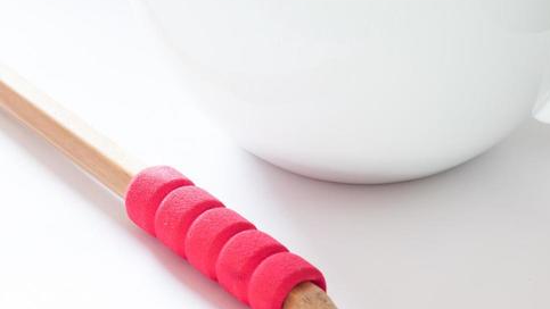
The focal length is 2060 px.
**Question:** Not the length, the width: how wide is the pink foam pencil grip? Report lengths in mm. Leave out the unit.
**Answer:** 12

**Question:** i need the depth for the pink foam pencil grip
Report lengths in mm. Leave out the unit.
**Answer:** 358

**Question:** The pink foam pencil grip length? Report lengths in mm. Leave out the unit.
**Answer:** 38

